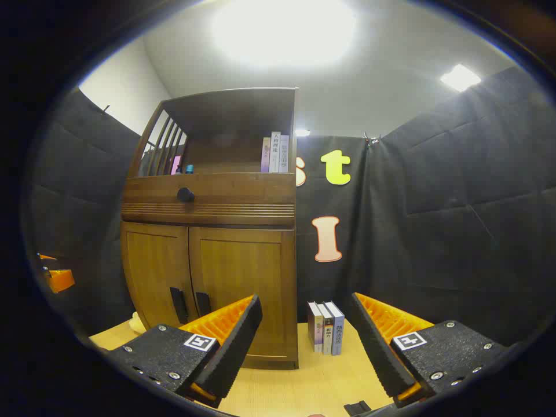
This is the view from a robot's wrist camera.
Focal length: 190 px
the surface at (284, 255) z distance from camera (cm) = 41.4
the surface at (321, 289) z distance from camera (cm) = 112.0
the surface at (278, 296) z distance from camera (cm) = 39.9
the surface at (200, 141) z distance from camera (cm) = 87.8
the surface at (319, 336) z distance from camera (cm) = 48.4
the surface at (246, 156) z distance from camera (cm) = 85.6
